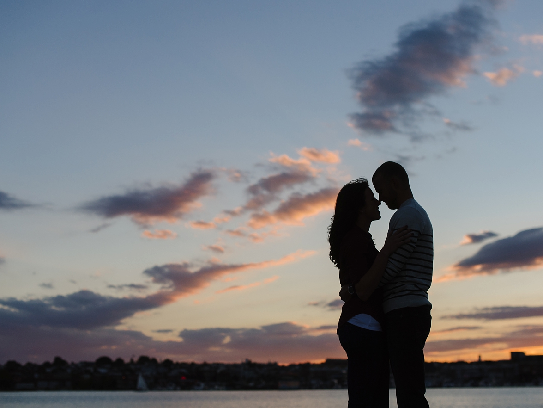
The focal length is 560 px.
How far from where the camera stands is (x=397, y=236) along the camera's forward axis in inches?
181

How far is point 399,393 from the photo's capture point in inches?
182

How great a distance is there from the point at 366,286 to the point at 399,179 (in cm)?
108

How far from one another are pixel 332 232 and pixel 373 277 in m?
0.71

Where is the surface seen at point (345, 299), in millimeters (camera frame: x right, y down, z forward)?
(626, 814, 4788)

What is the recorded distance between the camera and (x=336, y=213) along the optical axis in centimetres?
504

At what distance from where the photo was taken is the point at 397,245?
14.9 ft

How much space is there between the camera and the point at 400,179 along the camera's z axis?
5018 millimetres

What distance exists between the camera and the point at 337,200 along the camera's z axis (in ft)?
16.7

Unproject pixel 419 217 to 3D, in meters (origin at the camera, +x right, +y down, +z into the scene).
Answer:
(1.23, 0.11, 4.68)

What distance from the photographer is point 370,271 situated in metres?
4.53

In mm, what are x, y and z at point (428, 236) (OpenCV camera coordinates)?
(1306, 271, 4698)

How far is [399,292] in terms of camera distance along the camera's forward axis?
457 cm

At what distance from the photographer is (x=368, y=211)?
4.97 meters

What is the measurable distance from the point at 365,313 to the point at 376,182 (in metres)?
1.19

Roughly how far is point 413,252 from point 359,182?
2.64ft

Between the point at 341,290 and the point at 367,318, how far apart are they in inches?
14.1

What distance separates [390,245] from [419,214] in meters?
0.39
